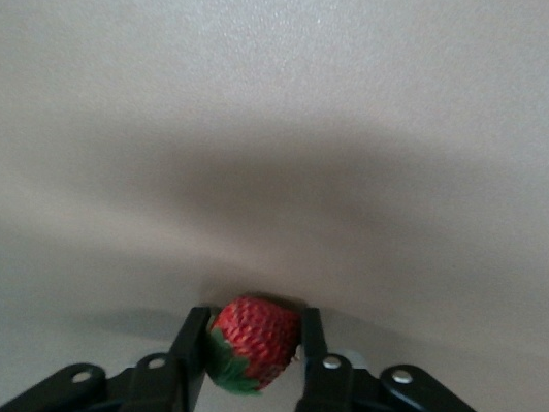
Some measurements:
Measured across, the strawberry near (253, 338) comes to 3.0 centimetres.
